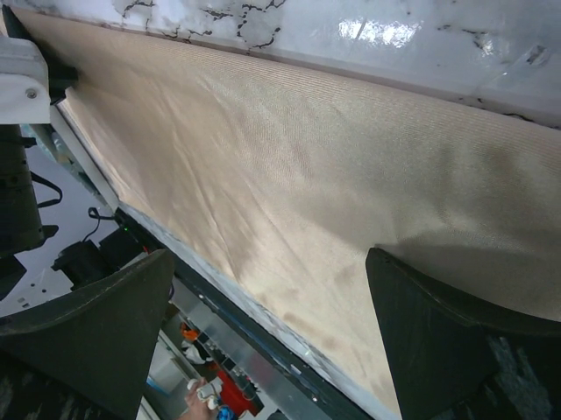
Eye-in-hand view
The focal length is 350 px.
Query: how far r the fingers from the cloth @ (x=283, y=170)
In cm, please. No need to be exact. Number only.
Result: 4
